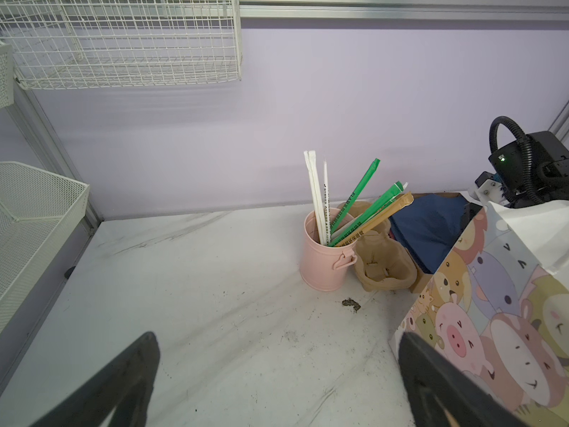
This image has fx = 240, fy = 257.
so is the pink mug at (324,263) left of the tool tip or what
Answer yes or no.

no

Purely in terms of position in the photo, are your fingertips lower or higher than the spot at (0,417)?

higher

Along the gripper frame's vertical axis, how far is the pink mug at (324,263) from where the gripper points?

down: 166mm

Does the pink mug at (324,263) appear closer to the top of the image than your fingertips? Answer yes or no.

yes

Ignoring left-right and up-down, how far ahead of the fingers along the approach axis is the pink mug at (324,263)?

261mm

